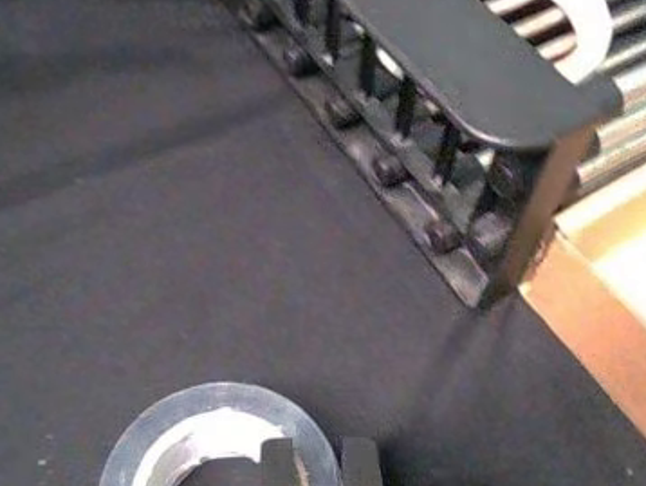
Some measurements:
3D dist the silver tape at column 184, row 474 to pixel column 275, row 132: 130 mm
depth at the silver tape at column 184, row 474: 193 mm
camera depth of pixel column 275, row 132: 267 mm
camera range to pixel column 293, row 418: 188 mm
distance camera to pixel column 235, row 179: 255 mm
